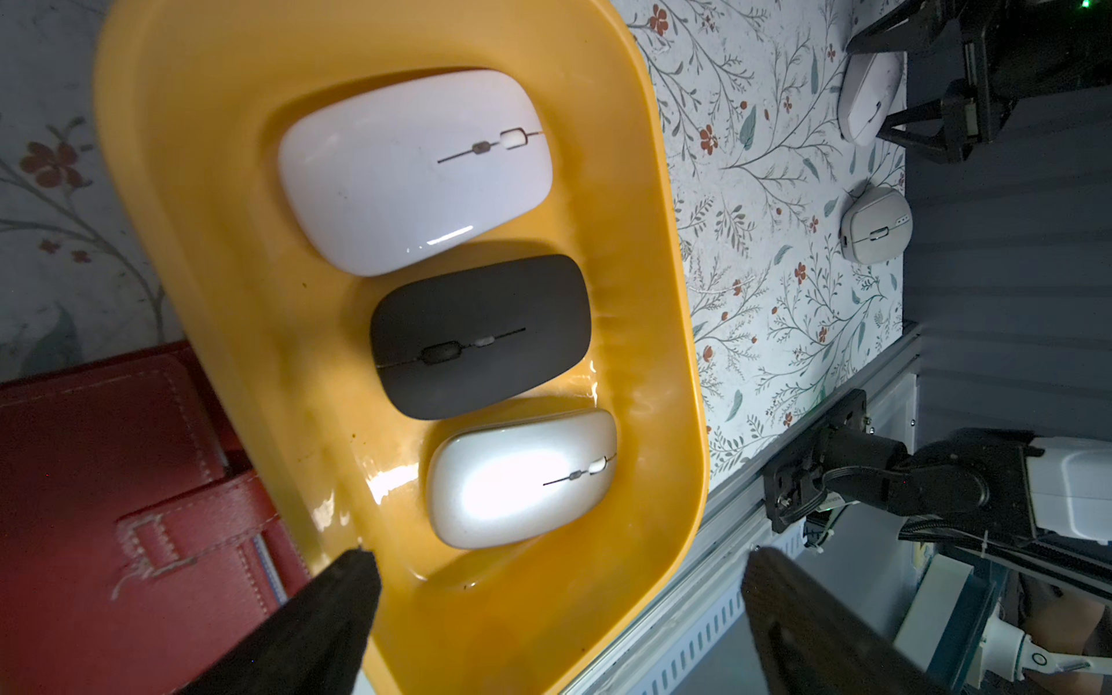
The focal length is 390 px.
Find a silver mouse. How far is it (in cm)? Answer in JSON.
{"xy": [519, 476], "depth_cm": 18.2}
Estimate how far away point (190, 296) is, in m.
0.085
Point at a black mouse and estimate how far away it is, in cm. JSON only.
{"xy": [484, 331], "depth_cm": 16.3}
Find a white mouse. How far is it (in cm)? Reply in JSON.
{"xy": [419, 163], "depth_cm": 14.3}
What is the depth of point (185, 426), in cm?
12.1
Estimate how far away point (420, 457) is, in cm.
17.9
